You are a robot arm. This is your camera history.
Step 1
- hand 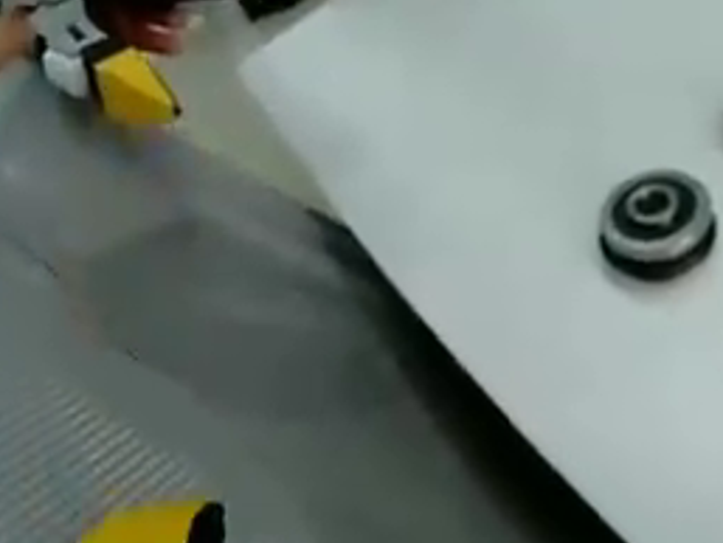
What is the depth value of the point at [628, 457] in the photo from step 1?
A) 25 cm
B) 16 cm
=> B) 16 cm
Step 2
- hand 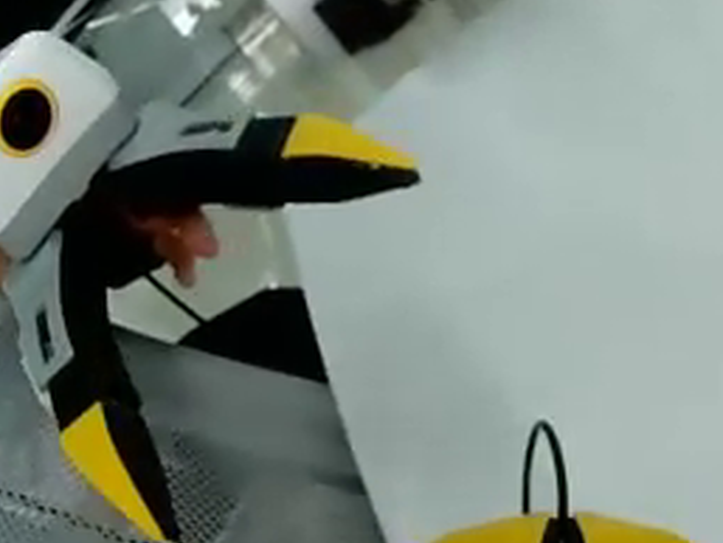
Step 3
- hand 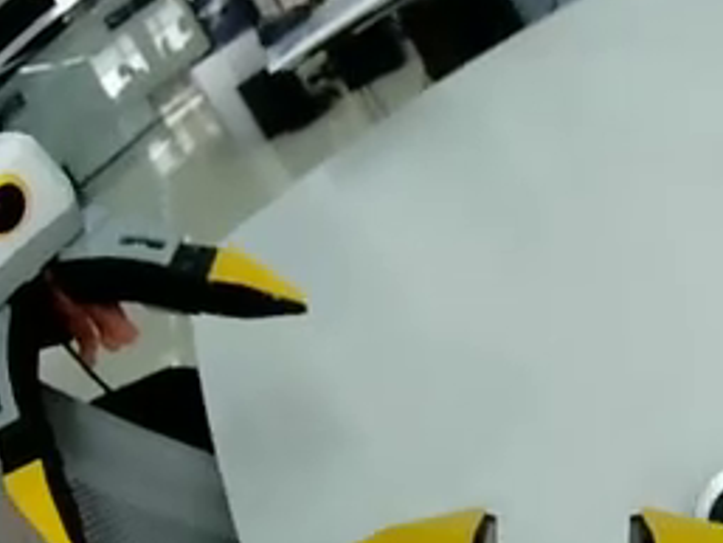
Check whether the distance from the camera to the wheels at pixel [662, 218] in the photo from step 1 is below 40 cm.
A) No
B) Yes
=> B) Yes
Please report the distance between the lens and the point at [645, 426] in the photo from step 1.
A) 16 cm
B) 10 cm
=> A) 16 cm
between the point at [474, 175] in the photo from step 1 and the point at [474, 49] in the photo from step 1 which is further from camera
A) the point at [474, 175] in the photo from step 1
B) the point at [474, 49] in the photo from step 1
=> B) the point at [474, 49] in the photo from step 1
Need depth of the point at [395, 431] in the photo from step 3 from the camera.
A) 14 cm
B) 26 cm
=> B) 26 cm
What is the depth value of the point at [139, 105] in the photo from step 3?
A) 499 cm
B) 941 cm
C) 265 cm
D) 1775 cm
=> A) 499 cm
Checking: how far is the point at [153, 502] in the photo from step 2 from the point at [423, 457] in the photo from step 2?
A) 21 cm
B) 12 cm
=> B) 12 cm
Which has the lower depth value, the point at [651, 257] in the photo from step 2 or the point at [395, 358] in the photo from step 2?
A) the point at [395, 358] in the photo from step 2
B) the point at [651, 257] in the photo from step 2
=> B) the point at [651, 257] in the photo from step 2
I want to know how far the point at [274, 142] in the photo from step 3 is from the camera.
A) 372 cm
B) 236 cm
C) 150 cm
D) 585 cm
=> A) 372 cm
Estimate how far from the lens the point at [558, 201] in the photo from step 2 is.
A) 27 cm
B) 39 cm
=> A) 27 cm
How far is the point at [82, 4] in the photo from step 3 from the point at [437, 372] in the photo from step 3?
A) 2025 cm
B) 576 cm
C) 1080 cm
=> B) 576 cm
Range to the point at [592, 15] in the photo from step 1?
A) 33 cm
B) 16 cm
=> A) 33 cm
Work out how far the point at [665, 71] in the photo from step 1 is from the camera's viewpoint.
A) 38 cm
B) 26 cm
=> B) 26 cm
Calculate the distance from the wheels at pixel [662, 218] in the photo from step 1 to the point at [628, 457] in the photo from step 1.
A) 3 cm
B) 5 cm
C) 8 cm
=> C) 8 cm
